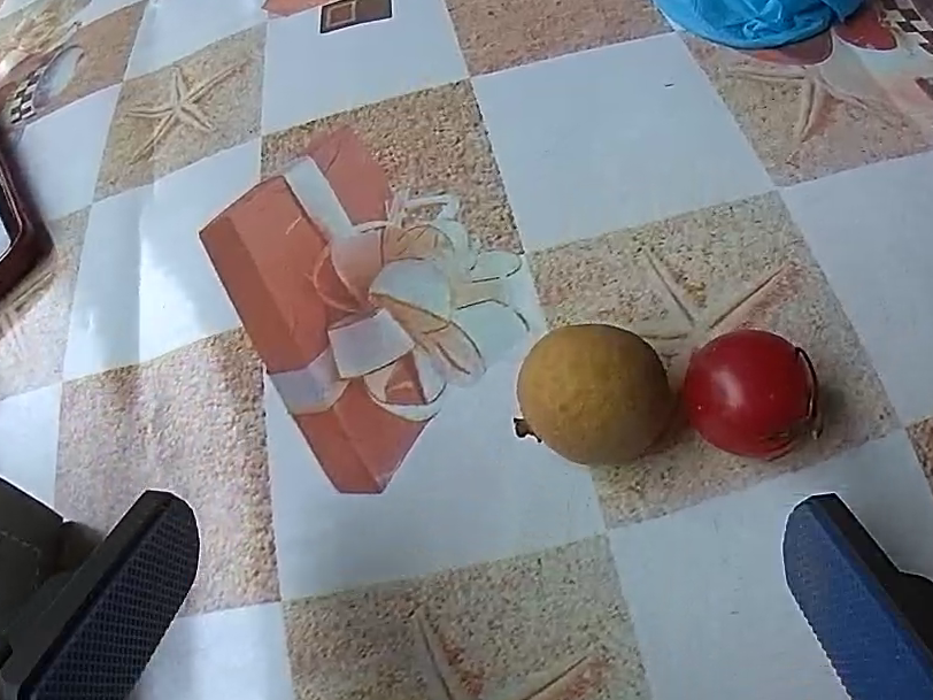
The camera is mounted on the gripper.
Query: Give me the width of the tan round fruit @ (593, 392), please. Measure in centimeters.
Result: The real width of the tan round fruit @ (593, 392) is roughly 2.7 centimeters.
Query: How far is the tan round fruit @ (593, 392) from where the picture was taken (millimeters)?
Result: Along the camera's viewing axis, the tan round fruit @ (593, 392) is 119 millimeters out.
